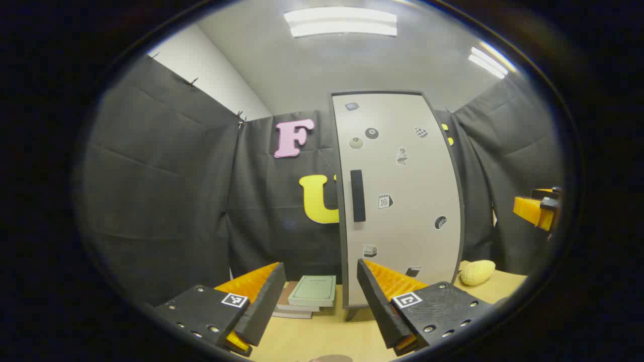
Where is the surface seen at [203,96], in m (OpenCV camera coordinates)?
(-0.875, -0.730, 0.782)

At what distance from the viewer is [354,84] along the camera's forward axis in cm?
203.3

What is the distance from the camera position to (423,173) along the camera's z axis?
39.4 centimetres

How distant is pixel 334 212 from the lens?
0.885m

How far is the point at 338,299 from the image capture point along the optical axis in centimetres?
54.0

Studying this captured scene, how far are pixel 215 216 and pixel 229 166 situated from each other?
0.456 m

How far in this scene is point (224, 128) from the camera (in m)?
1.066

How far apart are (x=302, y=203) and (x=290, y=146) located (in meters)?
0.480

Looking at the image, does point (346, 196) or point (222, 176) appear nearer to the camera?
point (346, 196)

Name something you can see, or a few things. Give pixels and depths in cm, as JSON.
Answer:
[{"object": "shut cabinet door", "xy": [402, 166], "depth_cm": 41.6}]

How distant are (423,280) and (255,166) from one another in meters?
1.189

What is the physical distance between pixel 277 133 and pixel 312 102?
1.808 meters

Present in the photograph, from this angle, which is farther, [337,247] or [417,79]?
[417,79]

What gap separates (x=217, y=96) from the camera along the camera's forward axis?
126.7 centimetres

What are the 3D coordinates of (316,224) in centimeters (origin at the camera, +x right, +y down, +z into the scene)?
(-2.2, 27.9, 89.9)

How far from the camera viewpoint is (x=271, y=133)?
1.176 metres

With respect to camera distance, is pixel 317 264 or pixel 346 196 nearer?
pixel 346 196

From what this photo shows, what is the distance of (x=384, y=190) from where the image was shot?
41.4 cm
